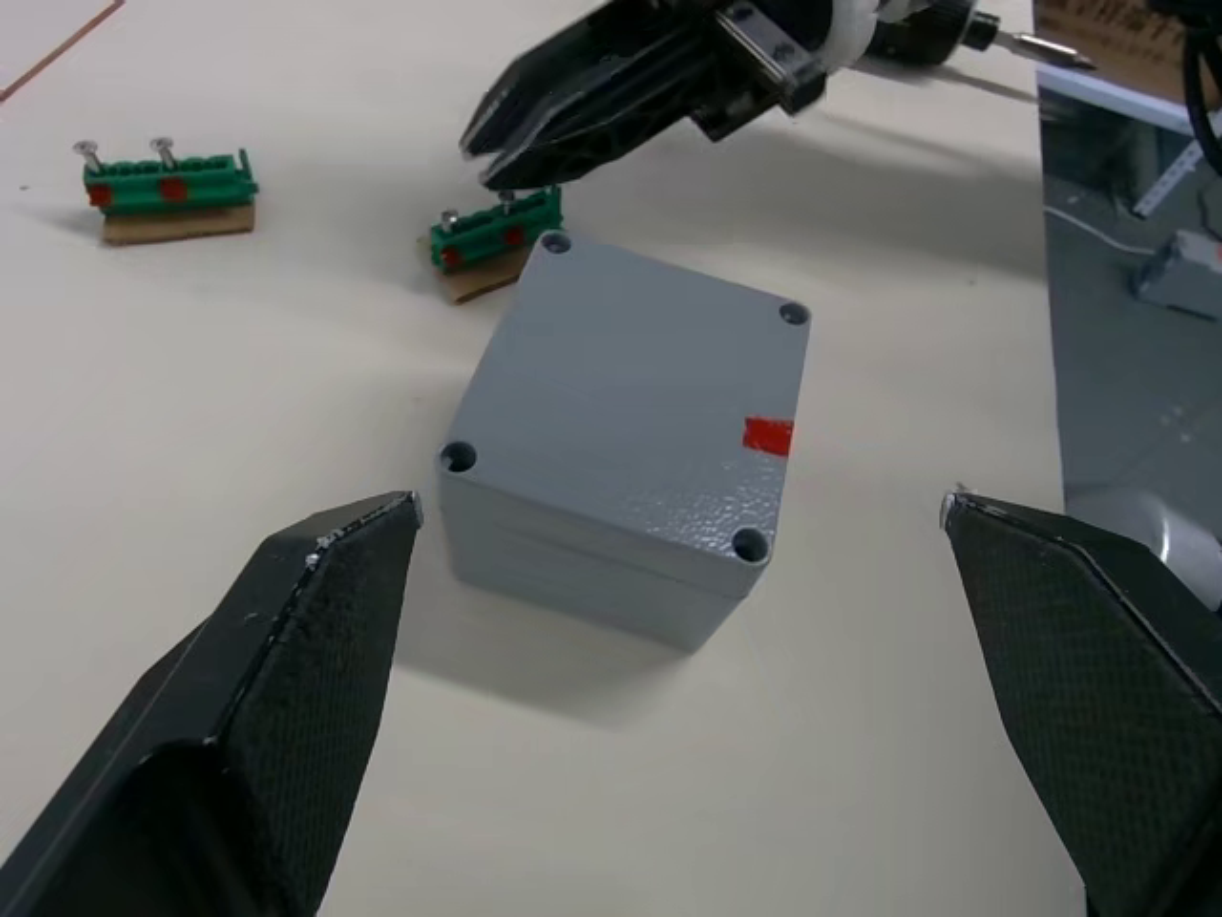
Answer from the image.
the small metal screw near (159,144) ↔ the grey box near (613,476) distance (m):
0.185
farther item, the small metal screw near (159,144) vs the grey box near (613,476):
small metal screw
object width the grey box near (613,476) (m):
0.071
